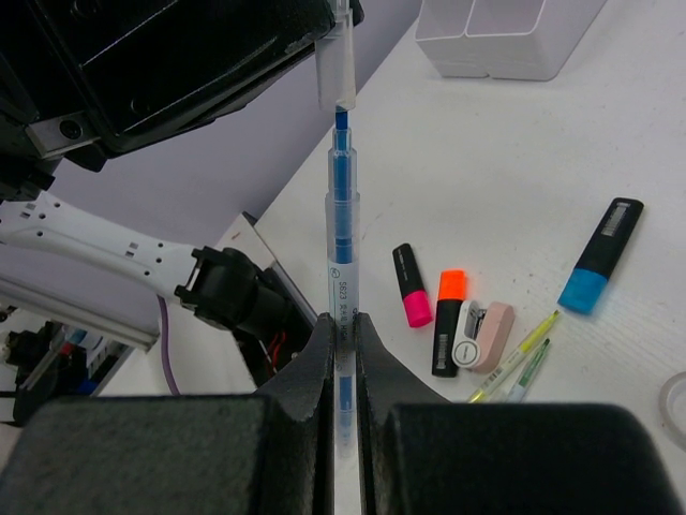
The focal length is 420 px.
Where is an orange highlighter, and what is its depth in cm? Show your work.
Pixel: (453, 279)
Opposite edges: (442, 377), (454, 270)
Apparent size = √((454 - 442)² + (377 - 270)²) = 108 px
Real size ≈ 10.5 cm
Distance from the camera = focal length · real size / apparent size = 420 · 10.5 / 108 = 40.8 cm
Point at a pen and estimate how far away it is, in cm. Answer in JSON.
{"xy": [527, 346], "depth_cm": 35.1}
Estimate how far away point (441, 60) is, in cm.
56.8
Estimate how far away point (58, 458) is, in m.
0.032
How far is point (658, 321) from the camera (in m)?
0.304
